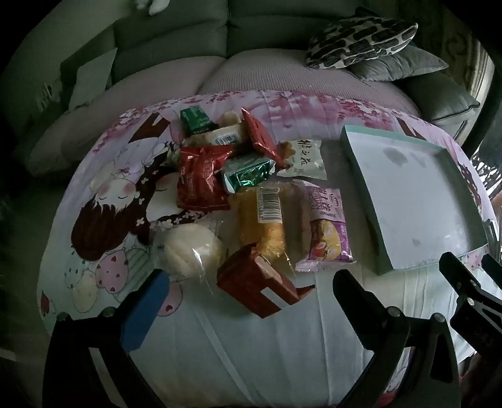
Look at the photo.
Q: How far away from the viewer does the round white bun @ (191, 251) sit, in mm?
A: Depth: 166 mm.
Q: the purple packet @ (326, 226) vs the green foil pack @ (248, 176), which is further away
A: Probably the green foil pack.
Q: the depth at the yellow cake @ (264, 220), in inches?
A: That's 6.9 in.
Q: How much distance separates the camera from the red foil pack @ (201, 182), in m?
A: I'd estimate 0.209 m.
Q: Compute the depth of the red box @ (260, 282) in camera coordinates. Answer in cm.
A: 14.5 cm from the camera.
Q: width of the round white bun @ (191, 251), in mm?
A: That'd be about 57 mm.
